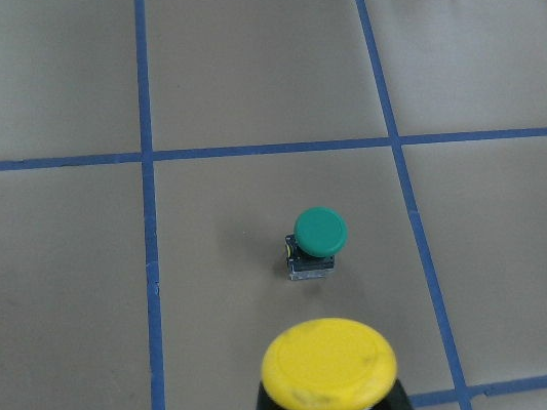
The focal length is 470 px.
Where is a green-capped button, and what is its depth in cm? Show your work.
Pixel: (320, 229)
Endpoints: (295, 232), (346, 232)
Size in the image = 346 − 295 = 51 px
Actual size ≈ 3.7 cm
Depth = focal length × actual size / size in the image = 470 × 3.7 / 51 = 34.1 cm
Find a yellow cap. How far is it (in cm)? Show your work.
Pixel: (329, 367)
Endpoints: (262, 369), (395, 369)
Size in the image = 395 − 262 = 133 px
Actual size ≈ 4.1 cm
Depth = focal length × actual size / size in the image = 470 × 4.1 / 133 = 14.5 cm
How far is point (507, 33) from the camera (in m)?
0.535
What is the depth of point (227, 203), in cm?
42.6
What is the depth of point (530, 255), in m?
0.437
